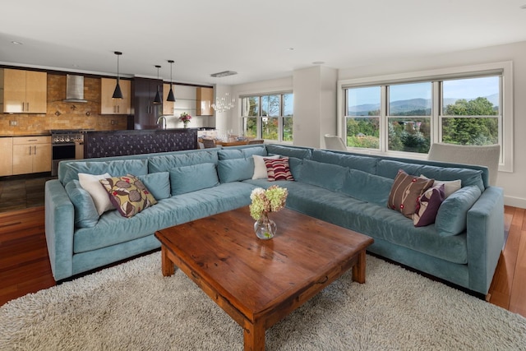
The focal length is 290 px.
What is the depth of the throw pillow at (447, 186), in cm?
261.0
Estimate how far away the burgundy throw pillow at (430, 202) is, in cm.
242.4
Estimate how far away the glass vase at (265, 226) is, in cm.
216.2
